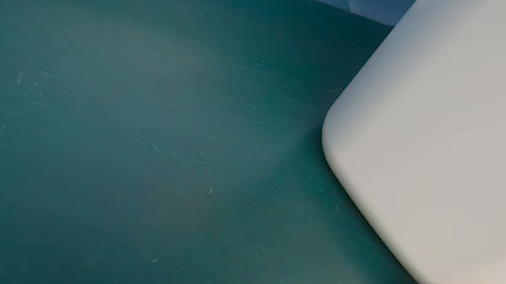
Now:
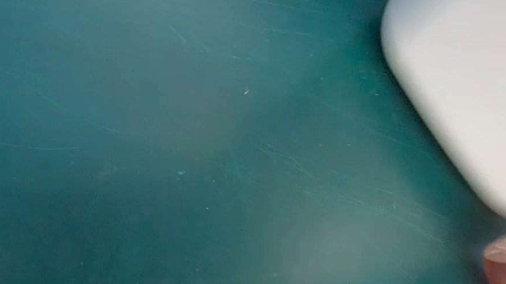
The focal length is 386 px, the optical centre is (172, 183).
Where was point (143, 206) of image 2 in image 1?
out of view
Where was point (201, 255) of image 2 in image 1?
out of view
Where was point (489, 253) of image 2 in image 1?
out of view
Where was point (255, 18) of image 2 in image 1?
[218, 129]
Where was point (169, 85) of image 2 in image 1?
[146, 186]
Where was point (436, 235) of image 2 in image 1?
out of view
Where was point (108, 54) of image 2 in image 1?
[96, 162]
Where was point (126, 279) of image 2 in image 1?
out of view
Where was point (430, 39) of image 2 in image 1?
[355, 149]
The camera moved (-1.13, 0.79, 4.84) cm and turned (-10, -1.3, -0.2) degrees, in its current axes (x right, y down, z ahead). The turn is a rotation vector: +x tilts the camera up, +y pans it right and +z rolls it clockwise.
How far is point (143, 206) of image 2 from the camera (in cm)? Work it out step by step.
Match in image 1: out of view, so can't triangulate
Depth by eye ≈ 21.0 cm
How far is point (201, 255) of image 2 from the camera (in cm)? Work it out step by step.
Match in image 1: out of view, so can't triangulate
Depth by eye ≈ 21.1 cm
